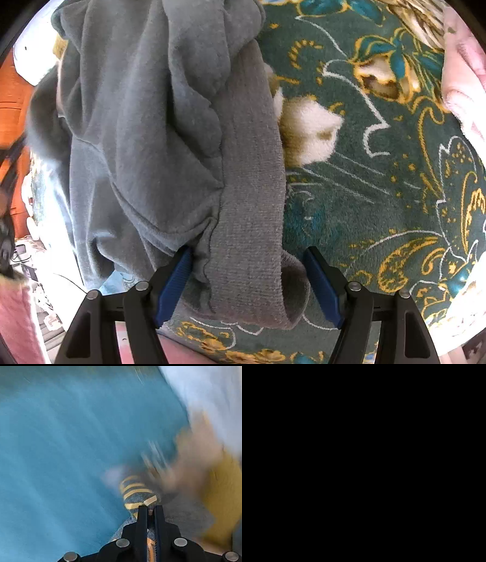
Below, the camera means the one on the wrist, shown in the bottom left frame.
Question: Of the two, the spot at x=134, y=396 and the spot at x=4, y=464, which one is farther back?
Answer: The spot at x=134, y=396 is further.

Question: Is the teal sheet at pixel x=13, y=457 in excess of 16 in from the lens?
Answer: No

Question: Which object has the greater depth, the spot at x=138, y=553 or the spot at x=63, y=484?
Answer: My answer is the spot at x=63, y=484.

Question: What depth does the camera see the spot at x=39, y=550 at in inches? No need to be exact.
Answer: The camera is 7 in from the spot at x=39, y=550.

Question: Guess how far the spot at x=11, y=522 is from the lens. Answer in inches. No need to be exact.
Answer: It's about 7 in away.

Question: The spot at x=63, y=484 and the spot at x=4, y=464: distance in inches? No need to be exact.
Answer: 4 in or so.

